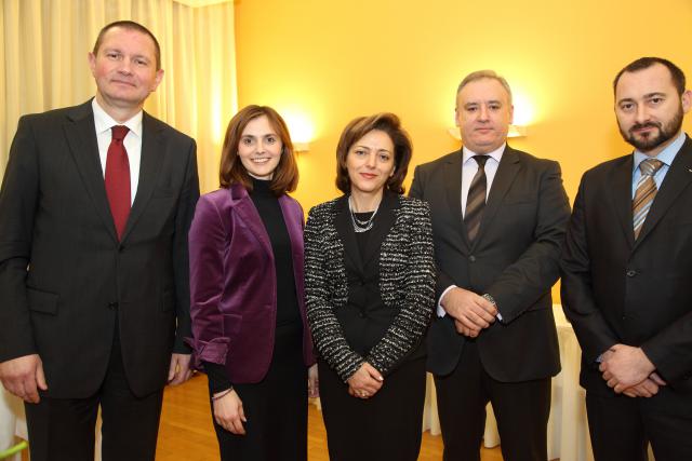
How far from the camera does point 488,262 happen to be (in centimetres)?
211

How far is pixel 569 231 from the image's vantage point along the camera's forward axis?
2092mm

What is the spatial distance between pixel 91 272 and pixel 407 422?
120 cm

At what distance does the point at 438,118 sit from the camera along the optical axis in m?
4.79

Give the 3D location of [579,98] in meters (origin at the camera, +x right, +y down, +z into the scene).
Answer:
(1.73, -0.98, 4.06)

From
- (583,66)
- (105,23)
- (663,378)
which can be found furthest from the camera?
(105,23)

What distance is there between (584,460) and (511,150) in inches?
77.9

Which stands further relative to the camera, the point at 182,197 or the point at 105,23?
the point at 105,23

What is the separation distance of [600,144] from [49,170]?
3597 millimetres

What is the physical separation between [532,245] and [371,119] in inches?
31.5

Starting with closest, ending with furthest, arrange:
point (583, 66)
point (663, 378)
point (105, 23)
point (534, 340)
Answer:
point (663, 378) → point (534, 340) → point (583, 66) → point (105, 23)

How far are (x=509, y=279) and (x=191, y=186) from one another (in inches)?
50.2

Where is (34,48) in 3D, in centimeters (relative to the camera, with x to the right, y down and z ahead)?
(-244, -143, 426)

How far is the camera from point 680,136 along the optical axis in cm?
192

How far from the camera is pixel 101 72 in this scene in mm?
2016

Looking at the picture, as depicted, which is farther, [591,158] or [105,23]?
[105,23]

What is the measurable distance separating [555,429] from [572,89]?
7.98 feet

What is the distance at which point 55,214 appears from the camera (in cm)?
188

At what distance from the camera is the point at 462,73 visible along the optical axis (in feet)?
15.1

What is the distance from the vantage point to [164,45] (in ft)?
17.4

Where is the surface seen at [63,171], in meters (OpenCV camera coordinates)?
(-0.98, -0.21, 1.89)

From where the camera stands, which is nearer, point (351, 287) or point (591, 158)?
point (351, 287)

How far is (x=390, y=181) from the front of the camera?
209 cm
